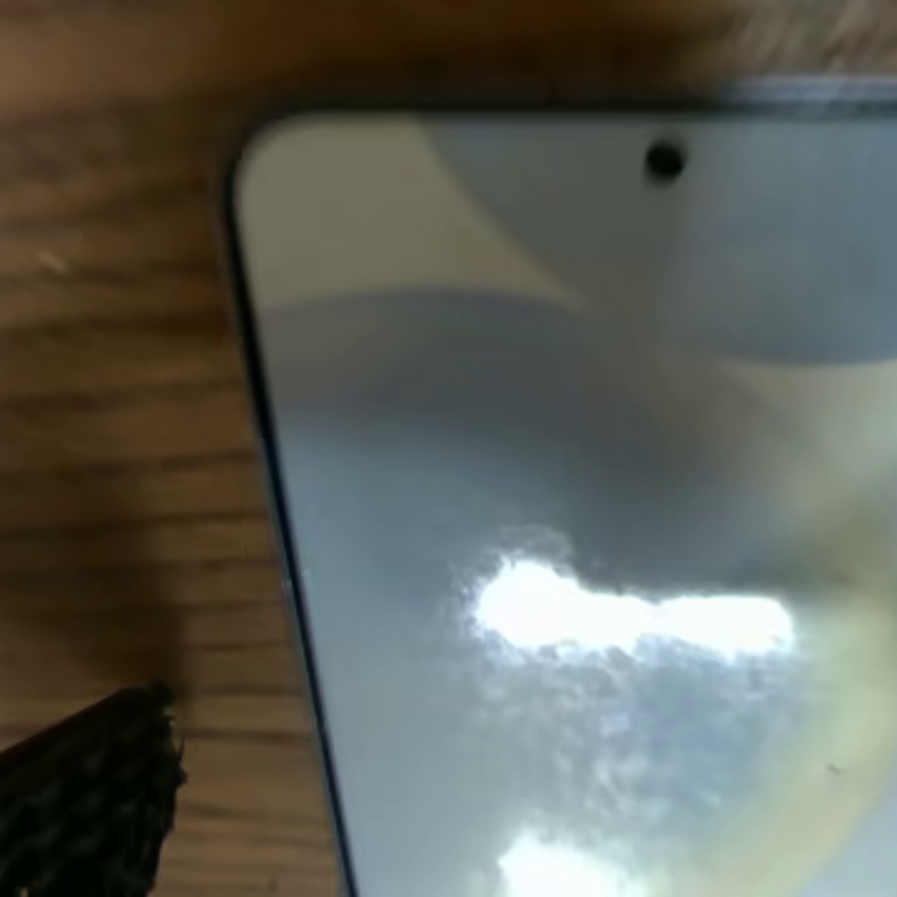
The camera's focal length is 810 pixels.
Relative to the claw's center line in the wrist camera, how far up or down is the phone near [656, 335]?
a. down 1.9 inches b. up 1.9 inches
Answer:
b
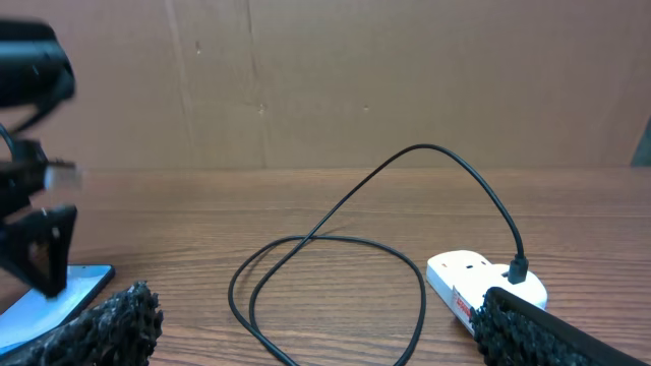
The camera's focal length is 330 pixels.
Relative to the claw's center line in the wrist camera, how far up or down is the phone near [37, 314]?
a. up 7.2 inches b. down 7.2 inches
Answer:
b
